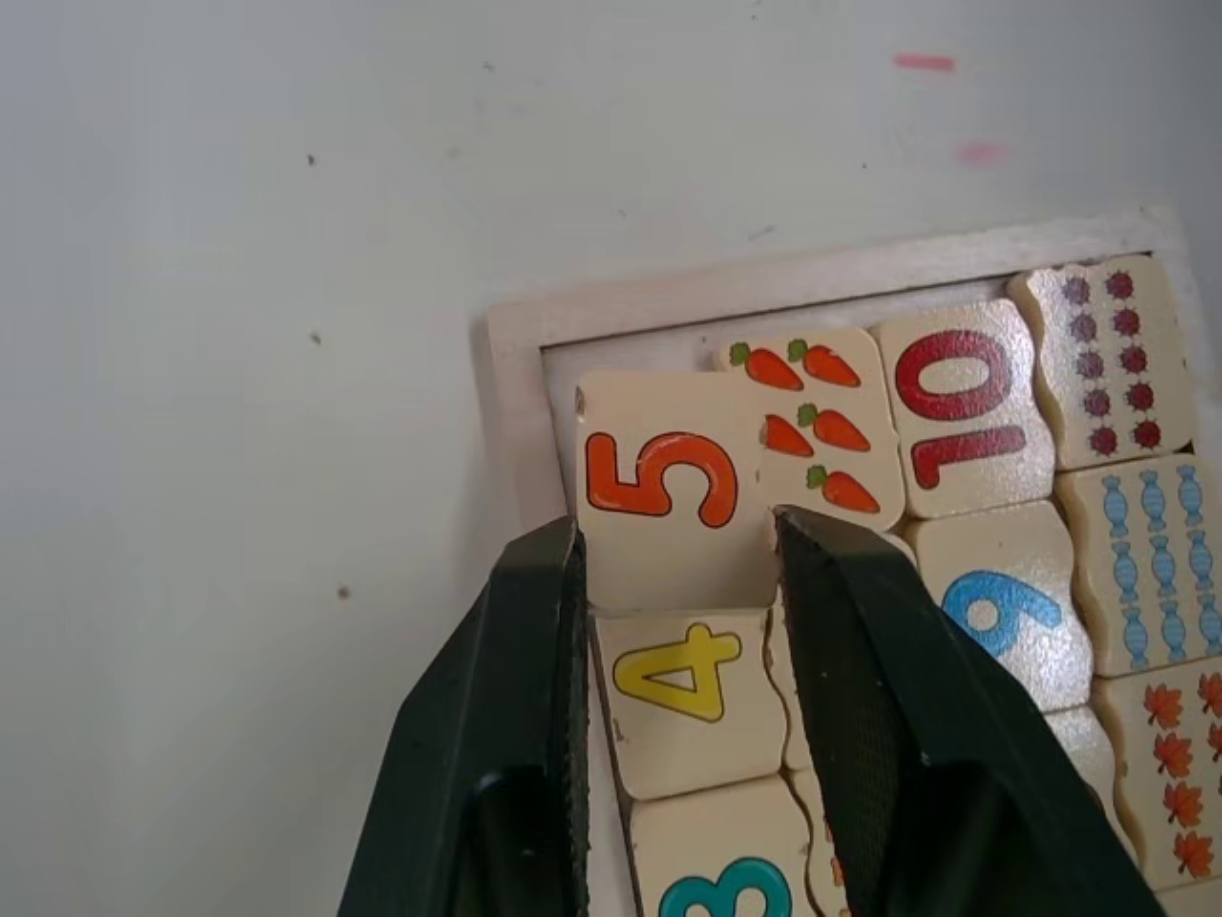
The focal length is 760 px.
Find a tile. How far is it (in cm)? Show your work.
Location: (1114, 392)
Edge pixels: (1086, 265), (1121, 459)
Span in pixels = √((1121 − 1086)² + (459 − 265)²) = 197 px
Actual span ≈ 3.5 cm
Distance = focal length × actual span / span in pixels = 760 × 3.5 / 197 = 13.5 cm
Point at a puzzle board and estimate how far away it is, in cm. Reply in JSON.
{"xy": [669, 323], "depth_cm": 12.7}
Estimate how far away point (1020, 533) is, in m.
0.126
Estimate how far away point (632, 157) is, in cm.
13.1
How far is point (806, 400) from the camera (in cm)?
12.5
